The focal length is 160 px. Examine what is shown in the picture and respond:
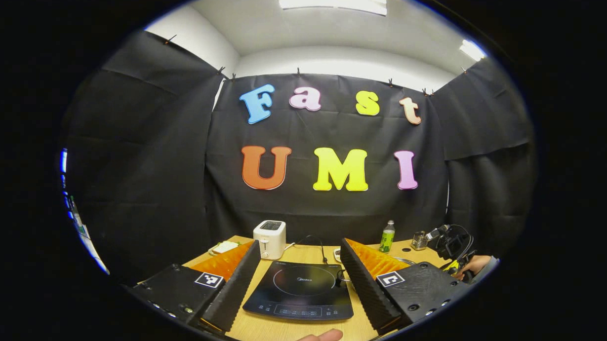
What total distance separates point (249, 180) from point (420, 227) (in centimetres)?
115.5

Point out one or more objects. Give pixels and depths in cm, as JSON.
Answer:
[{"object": "cooktop", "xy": [300, 289], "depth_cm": 31.3}]

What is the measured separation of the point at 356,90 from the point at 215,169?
117.7 cm

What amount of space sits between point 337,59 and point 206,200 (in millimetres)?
1899

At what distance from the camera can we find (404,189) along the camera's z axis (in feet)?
2.788

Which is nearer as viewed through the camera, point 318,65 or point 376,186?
point 376,186

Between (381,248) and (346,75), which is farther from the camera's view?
(346,75)

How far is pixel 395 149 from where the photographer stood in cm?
91.8

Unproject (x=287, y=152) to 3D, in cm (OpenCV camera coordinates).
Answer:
(-9.8, -12.5, 94.2)

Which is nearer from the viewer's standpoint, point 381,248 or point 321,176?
point 381,248

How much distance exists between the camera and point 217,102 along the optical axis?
3.182 feet

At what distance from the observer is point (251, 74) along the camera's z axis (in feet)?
4.333

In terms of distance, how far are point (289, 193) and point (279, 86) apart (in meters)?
0.879

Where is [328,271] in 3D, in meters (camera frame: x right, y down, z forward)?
(0.086, 0.386, 0.428)

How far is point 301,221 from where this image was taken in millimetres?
873

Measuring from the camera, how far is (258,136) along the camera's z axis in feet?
3.128

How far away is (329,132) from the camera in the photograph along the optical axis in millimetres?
972

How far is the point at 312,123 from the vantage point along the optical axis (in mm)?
977
